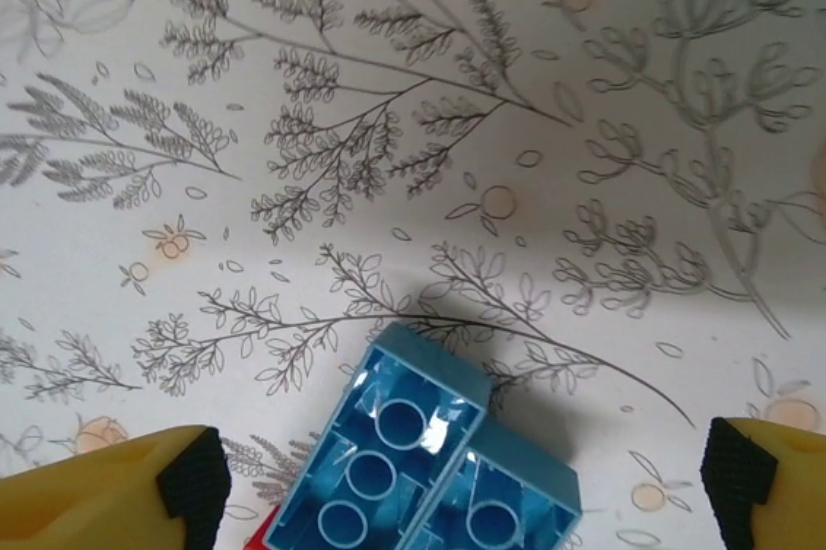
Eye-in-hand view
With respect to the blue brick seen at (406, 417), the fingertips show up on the right side of the frame.
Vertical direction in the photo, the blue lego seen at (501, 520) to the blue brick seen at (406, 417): up.
